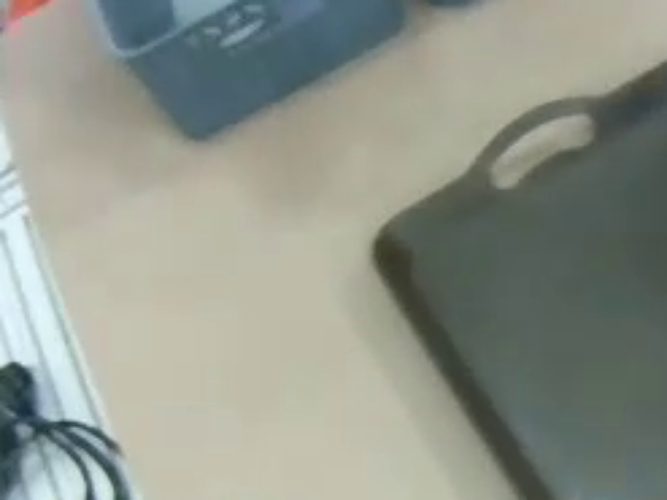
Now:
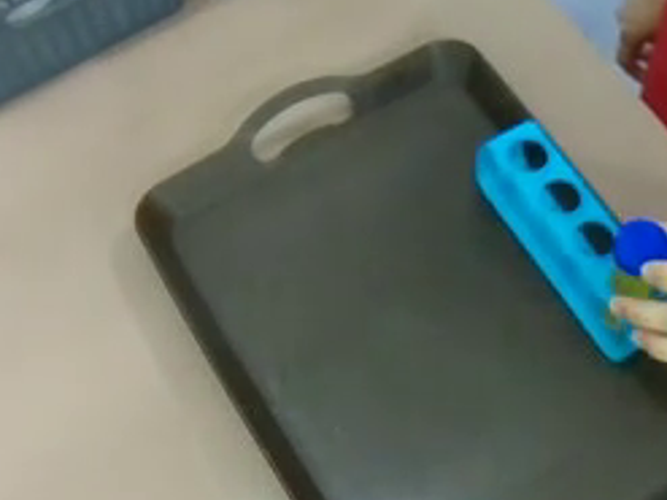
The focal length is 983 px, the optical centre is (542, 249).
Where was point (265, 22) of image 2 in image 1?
[492, 41]
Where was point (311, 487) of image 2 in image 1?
out of view
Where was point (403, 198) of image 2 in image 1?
[655, 226]
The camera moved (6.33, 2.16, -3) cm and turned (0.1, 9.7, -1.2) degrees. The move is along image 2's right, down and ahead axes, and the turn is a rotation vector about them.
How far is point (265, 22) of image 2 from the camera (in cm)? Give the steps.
Same point in image 1: (492, 41)
Lens distortion: too large to triangulate
Estimated depth ≈ 76.8 cm
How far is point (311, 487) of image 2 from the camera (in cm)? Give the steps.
Same point in image 1: out of view, so can't triangulate
Estimated depth ≈ 59.5 cm
